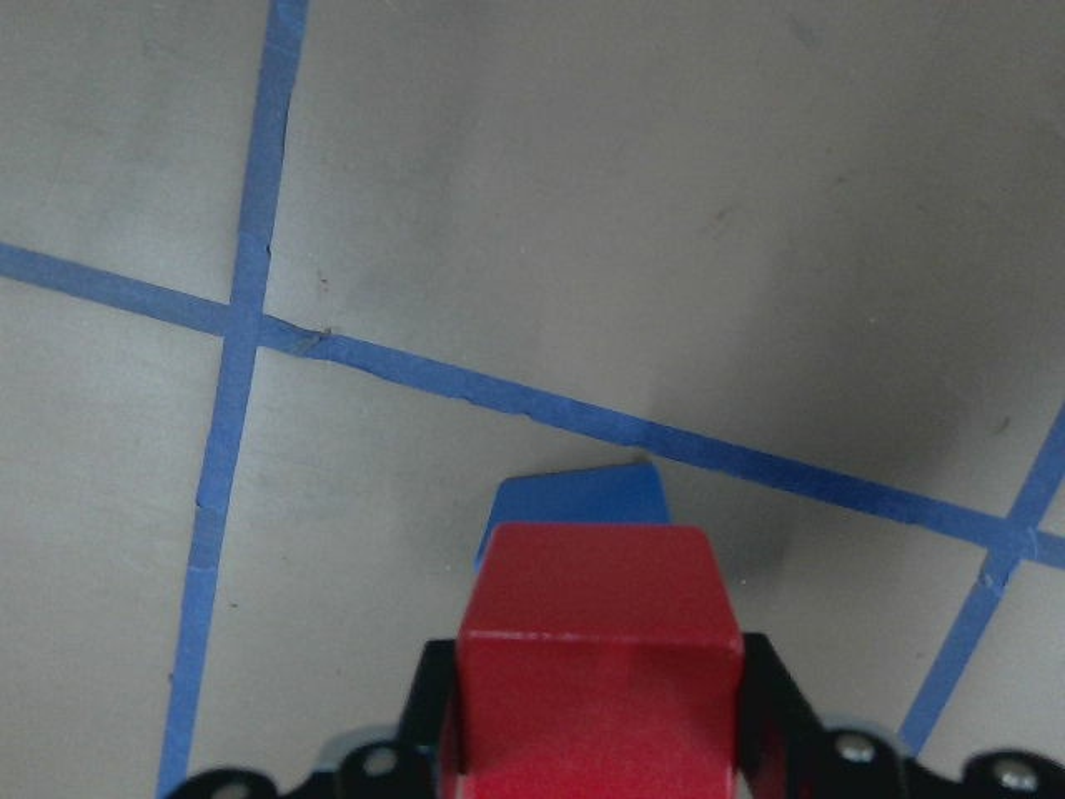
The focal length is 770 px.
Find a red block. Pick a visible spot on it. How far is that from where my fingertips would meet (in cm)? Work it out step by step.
Where the fingertips would meet: at (592, 678), depth ≈ 16.0 cm
Red block: at (601, 641), depth ≈ 13.9 cm
Forward = object depth - fingertip depth = 13.9 - 16.0 = -2.1 cm
Right of the fingertips ≈ 0.0 cm
Down from the fingertips ≈ -1.4 cm
Distance = sqrt(forward^2 + right^2 + down^2) = sqrt((-2.1)^2 + 0.0^2 + (-1.4)^2) = 2.5 cm
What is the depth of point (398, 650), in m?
0.26
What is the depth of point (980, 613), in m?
0.24
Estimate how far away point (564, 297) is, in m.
0.22
